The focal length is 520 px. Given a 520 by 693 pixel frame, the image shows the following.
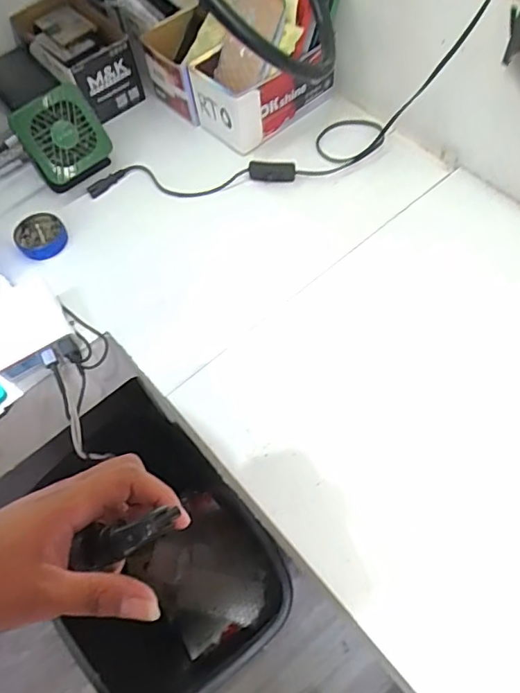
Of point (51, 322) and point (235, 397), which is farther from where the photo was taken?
point (51, 322)

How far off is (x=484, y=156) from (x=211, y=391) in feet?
1.464

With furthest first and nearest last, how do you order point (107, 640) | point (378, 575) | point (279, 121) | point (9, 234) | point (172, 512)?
1. point (107, 640)
2. point (279, 121)
3. point (9, 234)
4. point (378, 575)
5. point (172, 512)

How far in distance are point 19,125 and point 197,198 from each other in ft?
0.747

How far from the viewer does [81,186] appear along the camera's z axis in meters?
0.690

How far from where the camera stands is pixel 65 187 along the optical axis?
26.73 inches

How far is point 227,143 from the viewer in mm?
729

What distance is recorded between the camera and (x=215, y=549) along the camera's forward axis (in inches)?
45.39

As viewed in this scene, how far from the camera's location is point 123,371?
67.0cm

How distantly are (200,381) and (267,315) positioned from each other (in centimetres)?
11.5

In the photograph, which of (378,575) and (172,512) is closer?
(172,512)

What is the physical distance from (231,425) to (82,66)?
499mm

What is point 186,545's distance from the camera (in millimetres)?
1163

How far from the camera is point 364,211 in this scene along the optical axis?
63.7 centimetres

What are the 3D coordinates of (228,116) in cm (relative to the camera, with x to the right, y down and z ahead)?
(-4.1, -29.8, 67.3)

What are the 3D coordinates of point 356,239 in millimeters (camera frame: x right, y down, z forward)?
(115, -129, 625)

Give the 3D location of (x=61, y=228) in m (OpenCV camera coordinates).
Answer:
(-0.249, -0.148, 0.652)

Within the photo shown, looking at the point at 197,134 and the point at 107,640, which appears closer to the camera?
the point at 197,134

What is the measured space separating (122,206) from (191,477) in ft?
1.934

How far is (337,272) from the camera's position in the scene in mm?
614

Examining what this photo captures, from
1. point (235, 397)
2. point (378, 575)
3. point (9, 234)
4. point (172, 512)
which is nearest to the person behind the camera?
point (172, 512)

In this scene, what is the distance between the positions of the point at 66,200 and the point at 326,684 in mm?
1053

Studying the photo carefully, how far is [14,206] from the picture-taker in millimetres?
711
